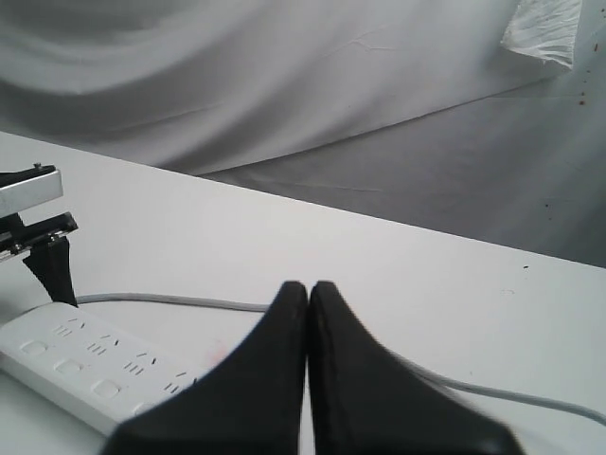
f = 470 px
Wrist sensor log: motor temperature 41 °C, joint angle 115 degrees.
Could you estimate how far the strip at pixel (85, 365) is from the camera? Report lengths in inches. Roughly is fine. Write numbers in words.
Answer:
fourteen inches
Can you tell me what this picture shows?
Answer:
A white table with a long white block and a grey cable on it, a dark gripper in the foreground, another gripper-like device at the left, and a grey sheet hanging behind.
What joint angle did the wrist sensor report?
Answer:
115 degrees
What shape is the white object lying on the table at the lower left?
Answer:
It is a long rectangular block.
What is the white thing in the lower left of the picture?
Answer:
It looks like a white power strip with a plug or connector held above it.
